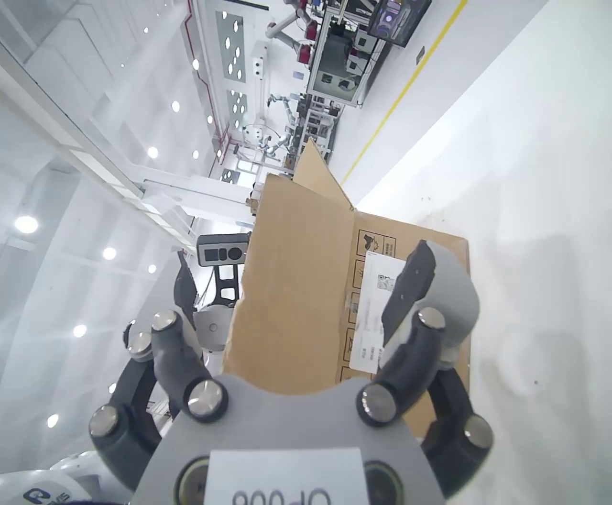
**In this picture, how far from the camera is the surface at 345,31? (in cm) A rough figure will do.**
About 307 centimetres.

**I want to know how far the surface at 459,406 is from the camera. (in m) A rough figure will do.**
About 0.08 metres.

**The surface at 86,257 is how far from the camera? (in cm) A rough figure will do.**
About 522 centimetres.

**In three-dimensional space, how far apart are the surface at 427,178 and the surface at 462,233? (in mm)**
About 153 millimetres.

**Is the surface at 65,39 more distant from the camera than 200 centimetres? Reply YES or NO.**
YES.

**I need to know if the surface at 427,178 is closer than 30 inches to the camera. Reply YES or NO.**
YES.

